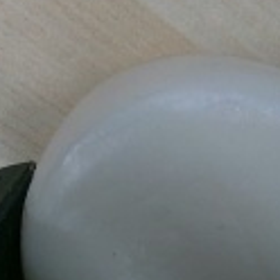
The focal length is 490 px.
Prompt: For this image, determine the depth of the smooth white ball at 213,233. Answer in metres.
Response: 0.073

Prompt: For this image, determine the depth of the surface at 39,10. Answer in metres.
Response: 0.108

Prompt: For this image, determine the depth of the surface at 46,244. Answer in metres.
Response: 0.078

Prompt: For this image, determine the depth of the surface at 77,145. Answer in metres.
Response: 0.075

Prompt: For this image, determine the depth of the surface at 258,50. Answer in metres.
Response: 0.108

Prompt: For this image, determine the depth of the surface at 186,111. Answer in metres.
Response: 0.072

